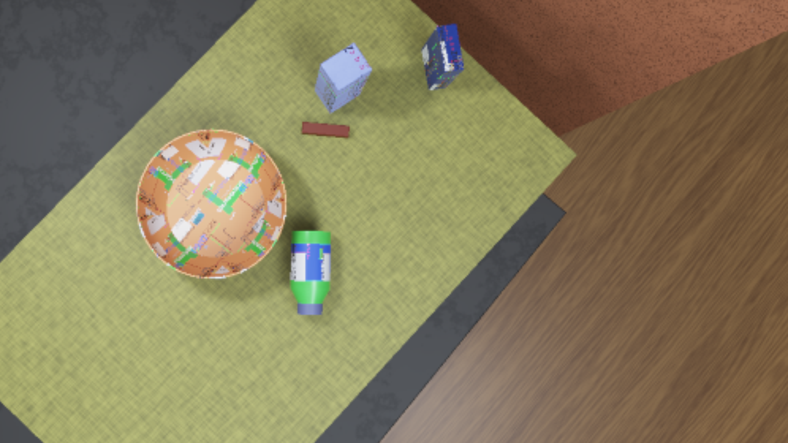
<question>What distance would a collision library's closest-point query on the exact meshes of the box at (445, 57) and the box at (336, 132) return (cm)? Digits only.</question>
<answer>11</answer>
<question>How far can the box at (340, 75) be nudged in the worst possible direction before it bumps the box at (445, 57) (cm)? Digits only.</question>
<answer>9</answer>
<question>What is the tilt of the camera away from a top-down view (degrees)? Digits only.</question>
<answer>8</answer>
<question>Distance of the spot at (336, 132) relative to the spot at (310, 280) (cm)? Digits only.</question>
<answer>19</answer>
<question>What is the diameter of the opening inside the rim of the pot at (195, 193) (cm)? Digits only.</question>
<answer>17</answer>
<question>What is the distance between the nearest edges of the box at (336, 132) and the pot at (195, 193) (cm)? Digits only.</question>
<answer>6</answer>
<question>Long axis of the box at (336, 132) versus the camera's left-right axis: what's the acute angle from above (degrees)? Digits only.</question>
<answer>4</answer>
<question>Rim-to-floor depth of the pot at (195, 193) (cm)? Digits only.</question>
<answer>8</answer>
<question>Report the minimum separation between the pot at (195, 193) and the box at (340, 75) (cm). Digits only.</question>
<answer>10</answer>
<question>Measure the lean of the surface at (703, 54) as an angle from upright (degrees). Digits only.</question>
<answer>0</answer>
